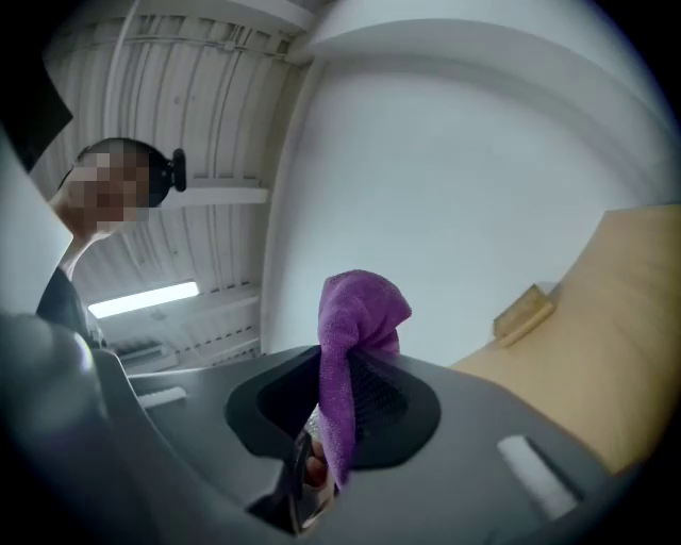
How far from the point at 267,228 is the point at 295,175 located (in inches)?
22.44

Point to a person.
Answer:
(63,301)

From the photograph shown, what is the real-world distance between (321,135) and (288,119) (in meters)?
0.341

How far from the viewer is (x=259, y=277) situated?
2082mm

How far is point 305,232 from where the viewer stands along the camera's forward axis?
1219 mm

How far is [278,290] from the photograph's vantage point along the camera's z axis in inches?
70.92

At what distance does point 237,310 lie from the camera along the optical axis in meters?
2.363

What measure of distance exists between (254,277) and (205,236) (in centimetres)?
92.9

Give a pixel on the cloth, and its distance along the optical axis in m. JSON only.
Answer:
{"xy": [356, 318], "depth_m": 0.102}

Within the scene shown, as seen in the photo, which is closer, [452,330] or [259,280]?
[452,330]

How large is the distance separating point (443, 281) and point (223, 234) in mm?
1952

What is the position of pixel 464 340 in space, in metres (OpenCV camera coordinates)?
(0.551, 0.325, 0.566)

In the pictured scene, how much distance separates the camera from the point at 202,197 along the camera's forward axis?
3.151ft

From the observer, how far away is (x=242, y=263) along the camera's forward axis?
1920 mm

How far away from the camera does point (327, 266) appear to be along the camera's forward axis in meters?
1.122

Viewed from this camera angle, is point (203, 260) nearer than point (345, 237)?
No

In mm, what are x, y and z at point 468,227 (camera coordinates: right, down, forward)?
(487, -146, 501)

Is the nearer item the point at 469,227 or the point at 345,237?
the point at 469,227

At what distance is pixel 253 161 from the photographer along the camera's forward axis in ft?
3.993
